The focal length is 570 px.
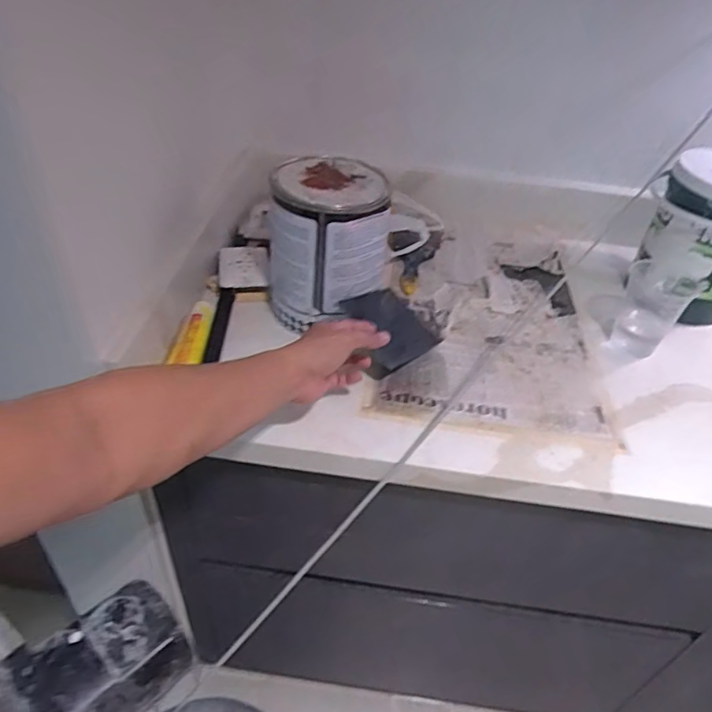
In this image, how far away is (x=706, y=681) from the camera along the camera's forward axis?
0.979 meters

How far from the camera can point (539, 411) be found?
736mm

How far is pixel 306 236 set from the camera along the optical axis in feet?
2.355

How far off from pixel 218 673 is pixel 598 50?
4.709 feet

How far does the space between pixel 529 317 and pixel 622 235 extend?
304mm

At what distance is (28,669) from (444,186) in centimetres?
93.6

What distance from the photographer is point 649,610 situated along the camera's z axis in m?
0.867

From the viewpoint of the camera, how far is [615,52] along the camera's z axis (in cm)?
98.1

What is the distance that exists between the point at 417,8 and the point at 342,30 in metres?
0.135

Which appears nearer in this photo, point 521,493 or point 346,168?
point 521,493

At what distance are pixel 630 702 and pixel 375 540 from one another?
723mm

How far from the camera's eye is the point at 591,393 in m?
0.766

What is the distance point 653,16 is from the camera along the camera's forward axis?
92.4cm

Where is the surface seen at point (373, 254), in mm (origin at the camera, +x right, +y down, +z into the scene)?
(24, -138, 766)

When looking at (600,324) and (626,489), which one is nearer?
(626,489)

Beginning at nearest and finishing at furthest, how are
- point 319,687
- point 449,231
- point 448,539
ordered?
point 448,539 < point 449,231 < point 319,687

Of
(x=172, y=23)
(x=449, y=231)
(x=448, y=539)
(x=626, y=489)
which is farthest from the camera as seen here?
(x=449, y=231)

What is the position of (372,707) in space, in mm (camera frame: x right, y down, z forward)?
(37, 761, 1224)

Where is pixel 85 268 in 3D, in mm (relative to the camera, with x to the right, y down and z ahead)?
(-377, -121, 788)

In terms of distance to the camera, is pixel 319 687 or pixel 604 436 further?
pixel 319 687

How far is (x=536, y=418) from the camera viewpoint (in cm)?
72.8

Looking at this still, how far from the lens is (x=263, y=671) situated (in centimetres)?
124.0

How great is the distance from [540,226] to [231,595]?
861 mm
